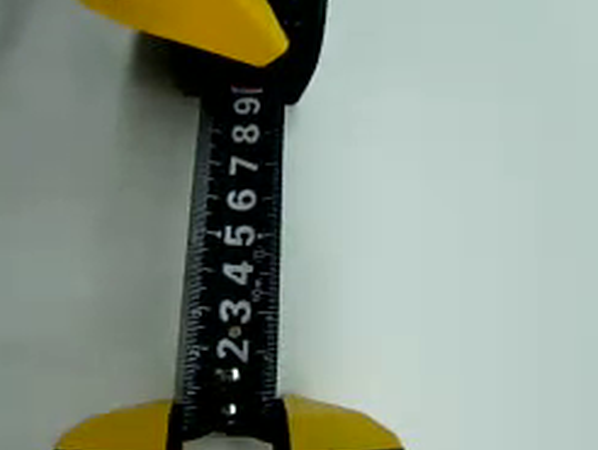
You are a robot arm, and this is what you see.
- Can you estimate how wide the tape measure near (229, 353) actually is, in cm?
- About 2.2 cm, judging by the image.
